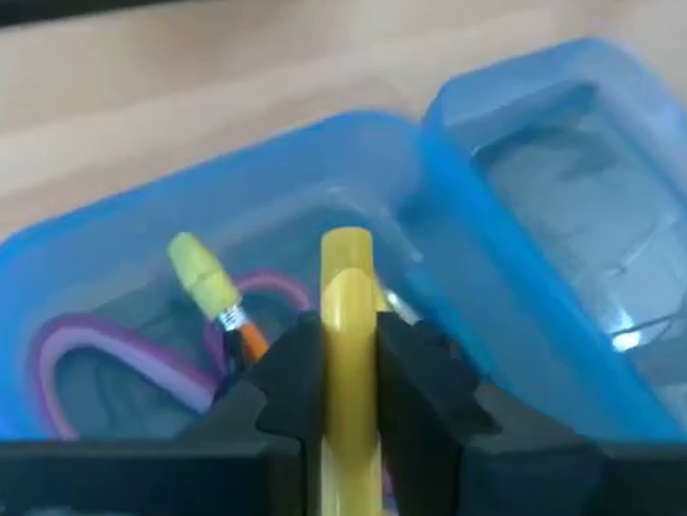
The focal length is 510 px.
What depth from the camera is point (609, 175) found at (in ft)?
0.794

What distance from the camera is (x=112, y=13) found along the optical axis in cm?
19.1

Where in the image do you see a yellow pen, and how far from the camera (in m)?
(344, 302), 0.099 m

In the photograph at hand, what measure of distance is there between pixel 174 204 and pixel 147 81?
0.265 feet

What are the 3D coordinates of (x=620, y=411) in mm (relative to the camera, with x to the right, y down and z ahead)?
(75, 42, 146)

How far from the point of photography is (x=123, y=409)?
0.125 meters

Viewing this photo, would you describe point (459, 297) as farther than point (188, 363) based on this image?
Yes

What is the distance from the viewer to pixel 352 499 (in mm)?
96

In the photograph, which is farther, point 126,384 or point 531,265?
point 531,265

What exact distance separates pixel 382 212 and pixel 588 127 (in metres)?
0.130

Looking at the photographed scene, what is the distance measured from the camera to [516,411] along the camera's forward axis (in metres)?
0.069

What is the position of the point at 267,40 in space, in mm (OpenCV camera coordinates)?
(-32, -90, 211)

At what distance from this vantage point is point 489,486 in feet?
0.179

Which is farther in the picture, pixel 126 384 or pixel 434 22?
pixel 434 22

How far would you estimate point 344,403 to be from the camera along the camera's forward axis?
3.75 inches

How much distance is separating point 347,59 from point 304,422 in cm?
18.7

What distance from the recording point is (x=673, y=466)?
0.120 ft
